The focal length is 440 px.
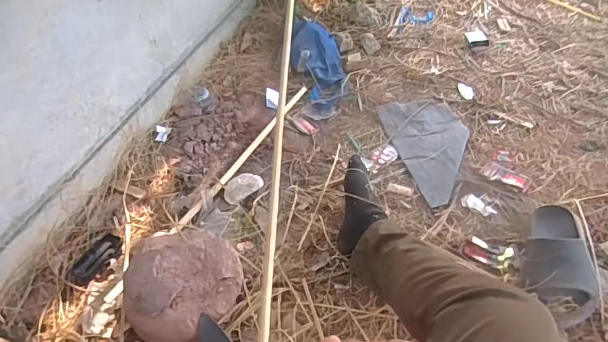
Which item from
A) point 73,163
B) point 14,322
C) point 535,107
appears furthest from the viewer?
point 535,107

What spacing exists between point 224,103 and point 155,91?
0.657 ft

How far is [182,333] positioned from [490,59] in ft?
3.822

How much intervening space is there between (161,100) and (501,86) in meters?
0.951

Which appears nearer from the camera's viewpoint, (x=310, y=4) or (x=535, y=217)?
(x=535, y=217)

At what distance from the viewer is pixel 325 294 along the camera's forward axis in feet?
2.848

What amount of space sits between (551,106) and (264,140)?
77.2 cm

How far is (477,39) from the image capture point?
1.415 m

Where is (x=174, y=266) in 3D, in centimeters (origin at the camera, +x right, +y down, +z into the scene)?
(-23.5, 17.4, 79.9)

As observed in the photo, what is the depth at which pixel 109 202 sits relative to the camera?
3.350ft

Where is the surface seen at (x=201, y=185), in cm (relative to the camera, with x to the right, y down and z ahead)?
(-24.7, 3.4, 105.8)

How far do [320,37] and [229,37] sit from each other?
0.304 m

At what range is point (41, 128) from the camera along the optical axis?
33.35 inches

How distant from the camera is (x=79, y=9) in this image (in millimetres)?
864

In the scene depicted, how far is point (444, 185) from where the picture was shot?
1024mm

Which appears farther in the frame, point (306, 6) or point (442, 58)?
point (306, 6)

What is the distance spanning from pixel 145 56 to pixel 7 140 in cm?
40.6

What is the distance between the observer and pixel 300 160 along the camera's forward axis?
3.685 feet

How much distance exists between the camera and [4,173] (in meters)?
0.800

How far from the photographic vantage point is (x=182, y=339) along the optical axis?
0.753 meters

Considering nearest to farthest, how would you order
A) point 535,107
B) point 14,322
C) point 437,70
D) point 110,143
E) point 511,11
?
point 14,322, point 110,143, point 535,107, point 437,70, point 511,11

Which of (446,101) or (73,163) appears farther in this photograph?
(446,101)

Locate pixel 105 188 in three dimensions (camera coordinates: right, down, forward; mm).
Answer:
(-465, 41, 1032)
